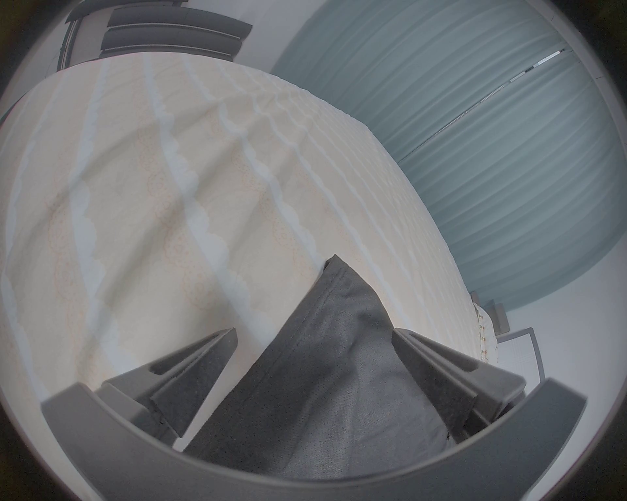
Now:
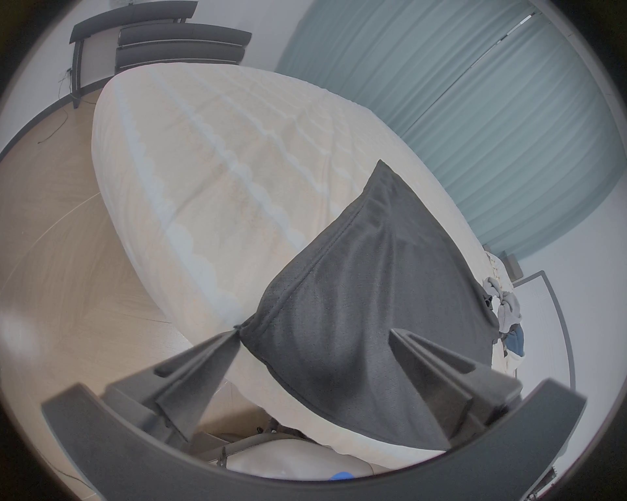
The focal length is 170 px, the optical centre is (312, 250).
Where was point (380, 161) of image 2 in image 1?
[333, 247]
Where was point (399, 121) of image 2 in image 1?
[399, 144]
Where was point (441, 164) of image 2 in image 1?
[439, 200]
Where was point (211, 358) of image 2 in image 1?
on the gripper
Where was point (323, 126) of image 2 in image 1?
[193, 158]
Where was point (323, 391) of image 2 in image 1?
out of view
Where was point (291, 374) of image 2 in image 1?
out of view
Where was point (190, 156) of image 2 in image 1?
out of view
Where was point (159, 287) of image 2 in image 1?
out of view
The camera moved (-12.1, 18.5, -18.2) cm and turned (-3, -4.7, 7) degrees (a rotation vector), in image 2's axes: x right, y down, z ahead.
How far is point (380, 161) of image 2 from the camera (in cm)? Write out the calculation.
Same point in image 1: (333, 247)
Lens distortion: too large to triangulate
Depth by eye ≈ 33.8 cm
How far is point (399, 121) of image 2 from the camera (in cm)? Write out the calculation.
Same point in image 1: (399, 144)
Lens distortion: too large to triangulate
Depth by eye ≈ 112.6 cm
